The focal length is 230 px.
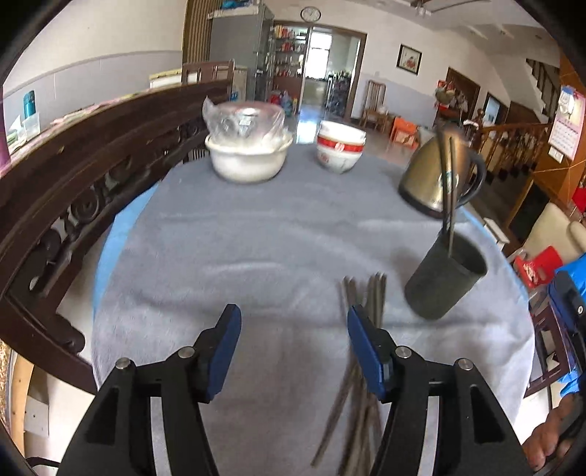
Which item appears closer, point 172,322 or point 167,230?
point 172,322

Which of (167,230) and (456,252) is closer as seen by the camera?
(456,252)

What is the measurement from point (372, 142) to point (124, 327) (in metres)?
3.657

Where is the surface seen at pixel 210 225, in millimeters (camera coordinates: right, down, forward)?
(-129, -41, 335)

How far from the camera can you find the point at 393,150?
2962 mm

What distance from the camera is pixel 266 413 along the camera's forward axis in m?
0.165

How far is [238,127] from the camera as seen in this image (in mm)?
352

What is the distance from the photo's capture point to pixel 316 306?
0.848 feet

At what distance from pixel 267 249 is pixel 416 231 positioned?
294 millimetres

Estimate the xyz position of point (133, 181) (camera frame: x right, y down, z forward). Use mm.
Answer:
(-336, -149, 372)

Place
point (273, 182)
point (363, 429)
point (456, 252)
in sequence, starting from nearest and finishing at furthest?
point (363, 429) < point (456, 252) < point (273, 182)

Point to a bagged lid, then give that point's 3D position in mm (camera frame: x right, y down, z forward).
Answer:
(245, 124), at (-84, -226, 350)

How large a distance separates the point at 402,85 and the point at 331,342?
16.222ft

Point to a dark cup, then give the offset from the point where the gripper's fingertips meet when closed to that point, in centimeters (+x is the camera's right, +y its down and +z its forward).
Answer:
(444, 278), offset (17.4, -0.5, 8.3)

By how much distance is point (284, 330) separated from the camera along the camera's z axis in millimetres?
231

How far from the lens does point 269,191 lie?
0.425m

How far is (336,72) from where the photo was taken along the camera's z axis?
11.324 feet

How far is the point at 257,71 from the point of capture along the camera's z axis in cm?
213.3

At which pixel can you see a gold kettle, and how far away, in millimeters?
(434, 172), 394 millimeters

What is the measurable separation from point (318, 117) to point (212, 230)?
4310 mm
